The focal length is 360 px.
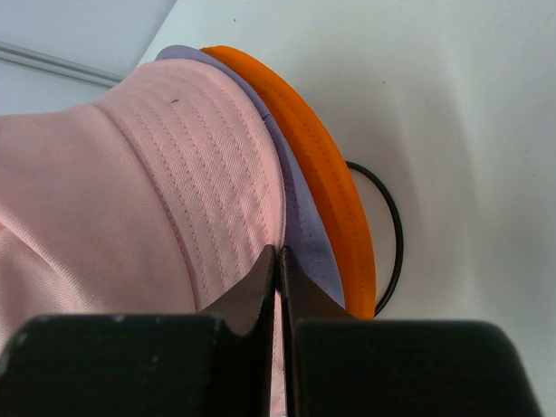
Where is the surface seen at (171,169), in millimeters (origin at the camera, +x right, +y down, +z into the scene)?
(-47, -18, 156)

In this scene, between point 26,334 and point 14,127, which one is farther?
point 14,127

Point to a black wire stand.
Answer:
(389, 218)

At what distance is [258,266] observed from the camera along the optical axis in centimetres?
11.7

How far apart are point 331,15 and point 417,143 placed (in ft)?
0.52

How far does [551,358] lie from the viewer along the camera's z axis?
18.3 centimetres

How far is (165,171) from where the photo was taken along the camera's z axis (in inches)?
6.13

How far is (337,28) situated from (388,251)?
203 millimetres

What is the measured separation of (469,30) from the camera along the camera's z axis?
8.78 inches

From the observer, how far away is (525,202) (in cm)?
19.5

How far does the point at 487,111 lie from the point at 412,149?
0.175 feet

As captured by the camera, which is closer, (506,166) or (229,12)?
(506,166)

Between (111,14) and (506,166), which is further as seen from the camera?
(111,14)

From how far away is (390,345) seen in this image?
3.3 cm

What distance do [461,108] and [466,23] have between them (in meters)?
0.06

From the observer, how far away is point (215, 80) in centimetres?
16.8

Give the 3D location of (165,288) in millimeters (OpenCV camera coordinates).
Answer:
(-49, 34, 152)

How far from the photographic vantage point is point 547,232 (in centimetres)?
18.7
